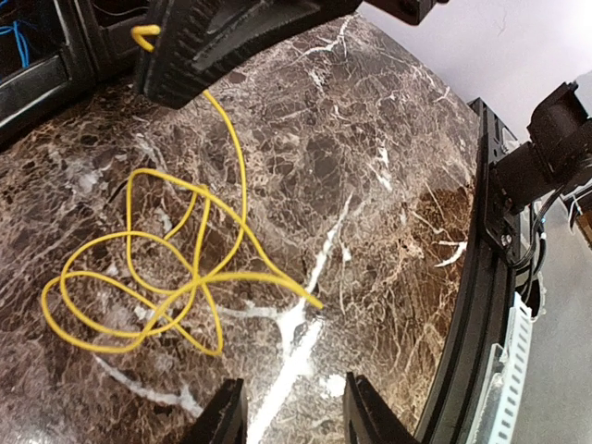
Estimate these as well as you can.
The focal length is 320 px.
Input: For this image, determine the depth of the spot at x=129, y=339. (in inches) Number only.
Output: 5.0
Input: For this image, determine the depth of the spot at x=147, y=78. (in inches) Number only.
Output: 3.2
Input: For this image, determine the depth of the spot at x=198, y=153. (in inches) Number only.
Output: 7.2
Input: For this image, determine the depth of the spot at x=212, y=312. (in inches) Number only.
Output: 5.8
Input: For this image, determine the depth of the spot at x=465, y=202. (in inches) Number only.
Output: 11.0
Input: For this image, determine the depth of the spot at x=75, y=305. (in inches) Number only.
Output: 4.8
